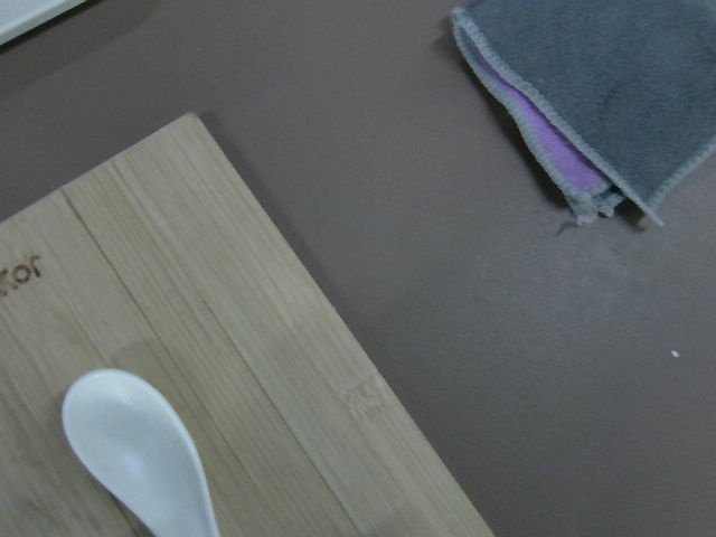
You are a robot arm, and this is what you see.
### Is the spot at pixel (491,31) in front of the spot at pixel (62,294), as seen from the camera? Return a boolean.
False

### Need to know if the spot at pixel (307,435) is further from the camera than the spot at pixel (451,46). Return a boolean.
False

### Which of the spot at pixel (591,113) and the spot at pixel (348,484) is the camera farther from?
The spot at pixel (591,113)

